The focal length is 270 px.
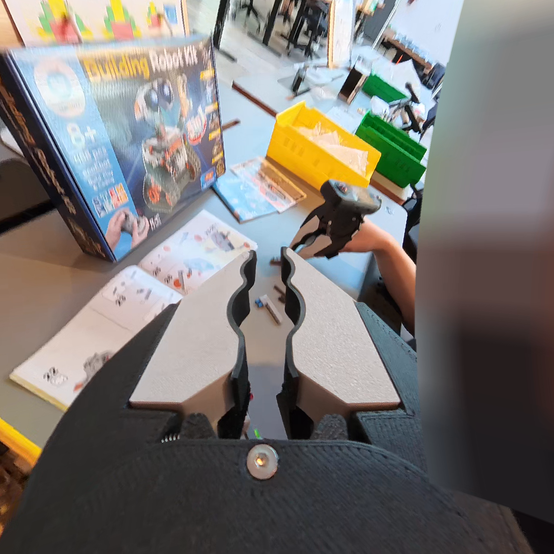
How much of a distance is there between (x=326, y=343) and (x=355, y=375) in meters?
0.013

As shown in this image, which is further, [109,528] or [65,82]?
[65,82]

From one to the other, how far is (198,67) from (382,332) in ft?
1.623

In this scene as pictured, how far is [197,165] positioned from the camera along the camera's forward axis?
0.470 meters

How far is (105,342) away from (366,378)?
1.120 ft

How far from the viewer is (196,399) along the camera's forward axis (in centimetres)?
6.5

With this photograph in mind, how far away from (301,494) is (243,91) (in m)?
1.142

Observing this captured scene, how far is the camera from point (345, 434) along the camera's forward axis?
0.058 metres

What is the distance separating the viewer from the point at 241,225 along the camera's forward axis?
536mm

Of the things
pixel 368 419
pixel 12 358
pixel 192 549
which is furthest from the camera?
pixel 12 358

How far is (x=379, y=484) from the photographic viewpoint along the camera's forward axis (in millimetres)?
47

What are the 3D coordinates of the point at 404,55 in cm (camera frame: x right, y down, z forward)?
(157.0, -272.2, 332.1)

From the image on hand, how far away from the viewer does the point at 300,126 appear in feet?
2.697

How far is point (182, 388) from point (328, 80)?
1.777 metres

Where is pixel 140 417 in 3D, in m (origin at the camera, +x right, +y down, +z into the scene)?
(-0.032, 0.033, 0.061)

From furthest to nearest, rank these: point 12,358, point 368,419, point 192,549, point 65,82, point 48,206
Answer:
1. point 48,206
2. point 12,358
3. point 65,82
4. point 368,419
5. point 192,549

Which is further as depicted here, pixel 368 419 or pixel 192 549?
pixel 368 419

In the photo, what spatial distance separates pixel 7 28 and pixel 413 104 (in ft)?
5.512

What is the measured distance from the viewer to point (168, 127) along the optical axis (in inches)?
15.07

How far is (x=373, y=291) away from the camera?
0.559m

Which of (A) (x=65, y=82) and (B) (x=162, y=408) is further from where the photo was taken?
(A) (x=65, y=82)

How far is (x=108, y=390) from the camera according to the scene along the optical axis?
0.217 feet

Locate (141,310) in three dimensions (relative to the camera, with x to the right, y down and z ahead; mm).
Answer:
(-177, 44, 342)
